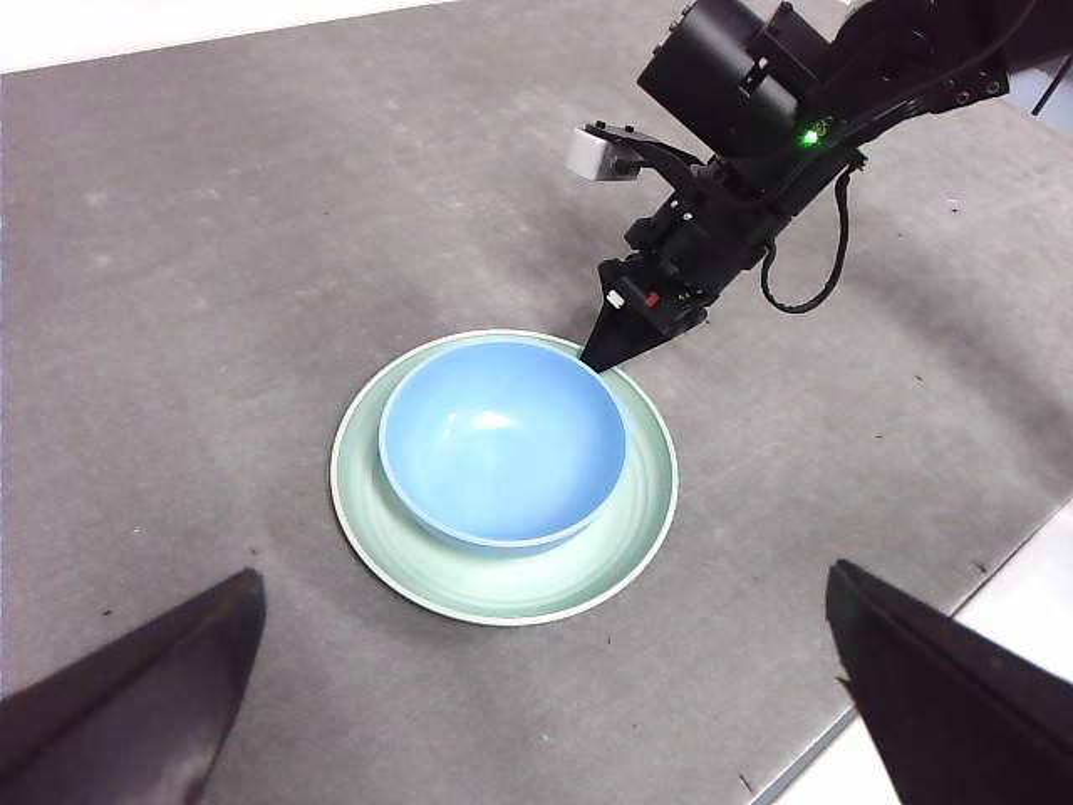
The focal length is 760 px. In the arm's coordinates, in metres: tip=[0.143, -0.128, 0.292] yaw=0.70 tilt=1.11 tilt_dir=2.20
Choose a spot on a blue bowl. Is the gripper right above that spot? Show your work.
Blue bowl: at (500, 435)
Where the gripper would land: below the picture
Gap right in the picture ≈ 0.001 m
Gap up in the picture ≈ 0.250 m
Picture right, in the arm's axes = (cos(yaw), sin(yaw)) = (cos(0.70), sin(0.70)) = (0.765, 0.644)
Picture up, in the arm's axes = (-sin(yaw), cos(yaw)) = (-0.644, 0.765)
Move = gap right · picture right + gap up · picture up = 0.001 · (0.765, 0.644) + 0.250 · (-0.644, 0.765) = (-0.160, 0.192) m
Target = tip + move = (0.143, -0.128) + (-0.160, 0.192) = (-0.017, 0.064) m
Distance to move = √((-0.160)² + 0.192²) = 0.250 m
Lined up (within 0.02 m)? 0.250 ≥ 0.02, so no
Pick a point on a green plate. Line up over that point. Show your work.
Green plate: at (478, 587)
Where the gripper would land: below the picture
Gap right in the picture ≈ -0.007 m
Gap up in the picture ≈ 0.146 m
Picture right, in the arm's axes = (cos(yaw), sin(yaw)) = (cos(0.70), sin(0.70)) = (0.765, 0.644)
Picture up, in the arm's axes = (-sin(yaw), cos(yaw)) = (-0.644, 0.765)
Move = gap right · picture right + gap up · picture up = -0.007 · (0.765, 0.644) + 0.146 · (-0.644, 0.765) = (-0.099, 0.107) m
Target = tip + move = (0.143, -0.128) + (-0.099, 0.107) = (0.044, -0.021) m
Distance to move = √((-0.099)² + 0.107²) = 0.146 m
Already lined up (within 0.02 m)? 0.146 ≥ 0.02, so no
